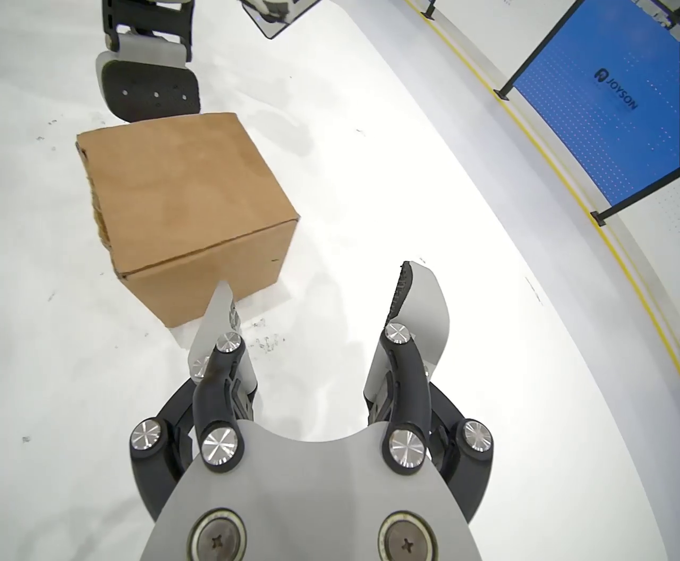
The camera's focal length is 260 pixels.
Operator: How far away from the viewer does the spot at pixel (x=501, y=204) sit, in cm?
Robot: 150.0
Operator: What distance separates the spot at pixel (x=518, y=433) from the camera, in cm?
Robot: 20.2
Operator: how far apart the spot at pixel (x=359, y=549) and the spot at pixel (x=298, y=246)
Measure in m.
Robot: 0.189
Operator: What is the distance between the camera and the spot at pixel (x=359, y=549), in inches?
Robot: 1.8
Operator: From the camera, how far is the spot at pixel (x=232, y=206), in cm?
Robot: 12.1
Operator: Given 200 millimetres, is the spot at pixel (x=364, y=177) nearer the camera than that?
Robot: no
